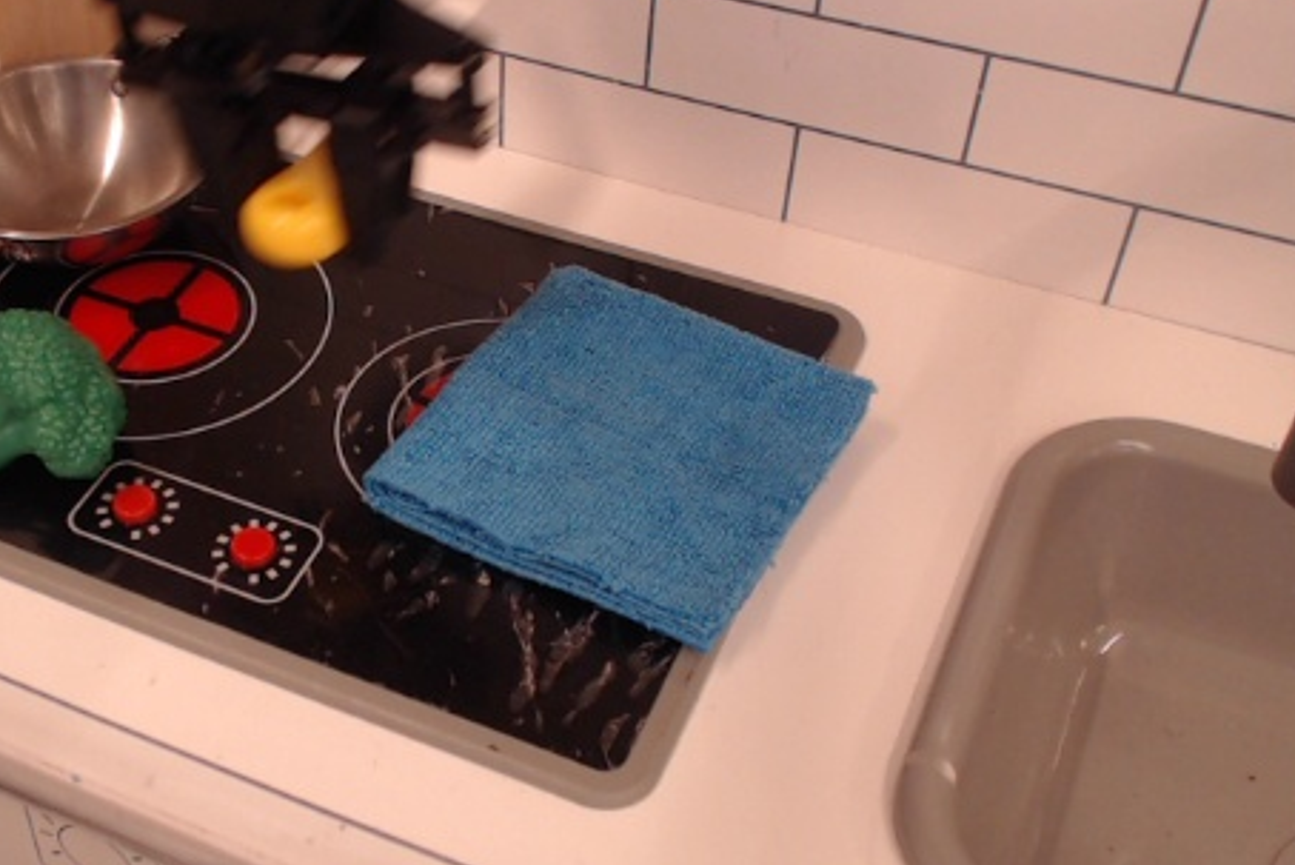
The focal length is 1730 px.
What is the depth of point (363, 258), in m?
0.452
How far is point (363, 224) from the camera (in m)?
0.442
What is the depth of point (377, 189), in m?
0.431
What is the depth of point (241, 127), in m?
0.449
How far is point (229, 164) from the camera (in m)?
0.448
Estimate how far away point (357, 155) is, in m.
0.425
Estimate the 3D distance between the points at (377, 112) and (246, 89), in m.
0.041
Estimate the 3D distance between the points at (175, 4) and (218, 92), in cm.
2.3
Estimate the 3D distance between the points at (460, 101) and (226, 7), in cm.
6.0
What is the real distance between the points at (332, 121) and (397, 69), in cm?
2.0
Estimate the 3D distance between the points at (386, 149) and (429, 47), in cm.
2.9
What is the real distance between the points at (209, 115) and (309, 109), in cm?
2.5
